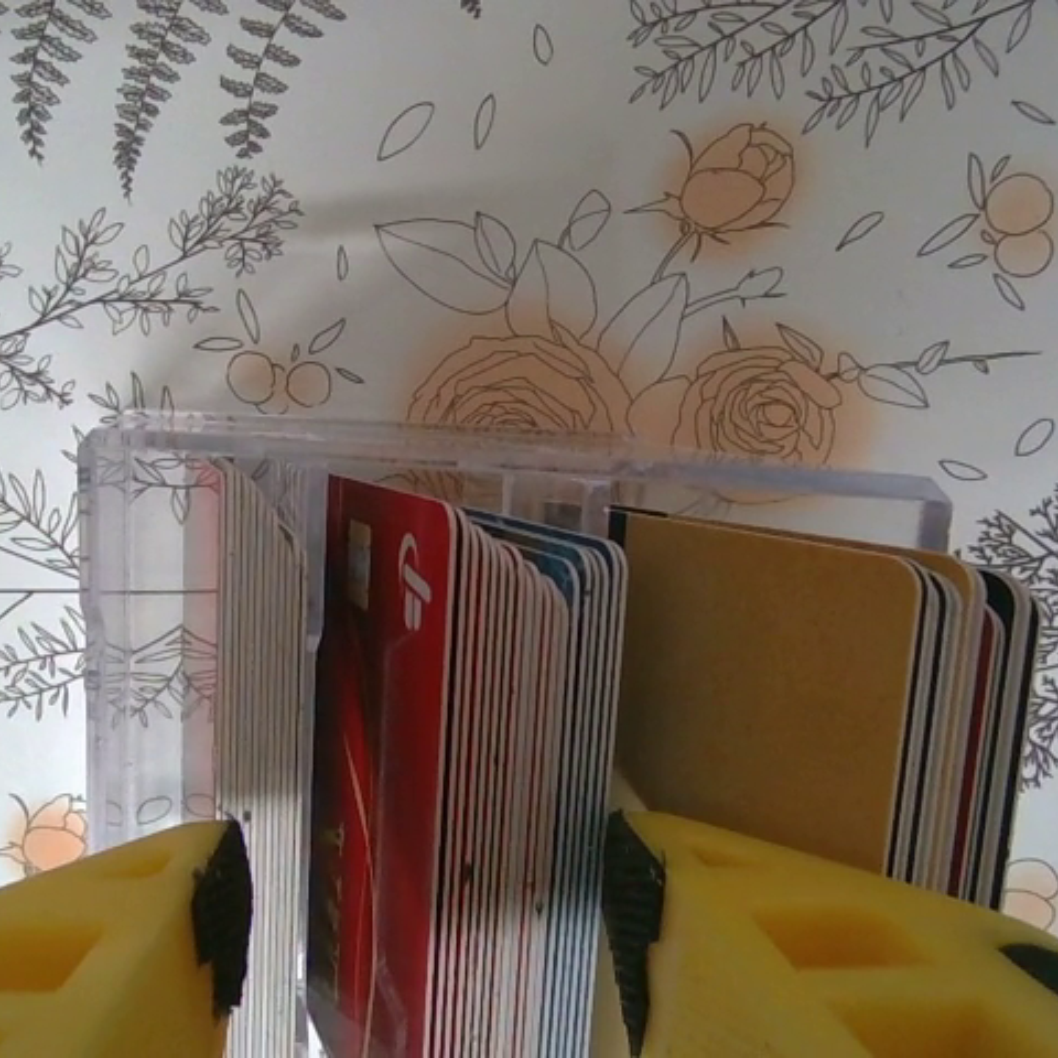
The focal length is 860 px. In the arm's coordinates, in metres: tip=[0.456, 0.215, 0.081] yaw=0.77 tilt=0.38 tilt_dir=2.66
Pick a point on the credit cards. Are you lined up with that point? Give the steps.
Credit cards: pixel (380, 772)
Going straight down, the gripper lands at: (429, 856)
Gap right in the image: about -0.006 m
Gap up in the image: about 0.008 m
Image right, in the arm's axes = (cos(yaw), sin(yaw)) = (cos(0.77), sin(0.77)) = (0.718, 0.696)
Image up, in the arm's axes = (-sin(yaw), cos(yaw)) = (-0.696, 0.718)
Move = gap right * image right + gap up * image up = -0.006 * (0.718, 0.696) + 0.008 * (-0.696, 0.718) = (-0.010, 0.002) m
Goal = tip + move = (0.456, 0.215) + (-0.010, 0.002) = (0.446, 0.217) m
Distance to move = sqrt((-0.010)^2 + 0.002^2) = 0.010 m
Lined up (within 0.02 m)? 0.010 < 0.02, so yes
